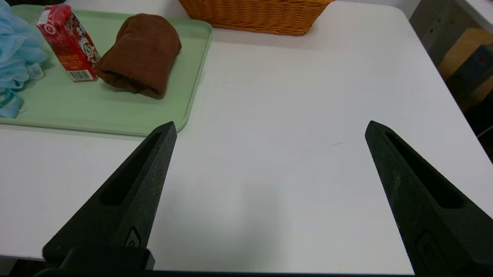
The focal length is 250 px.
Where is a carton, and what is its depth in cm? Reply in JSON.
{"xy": [68, 42], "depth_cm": 31.2}
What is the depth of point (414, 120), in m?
0.357
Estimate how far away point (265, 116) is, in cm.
34.5
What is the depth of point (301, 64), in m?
0.418
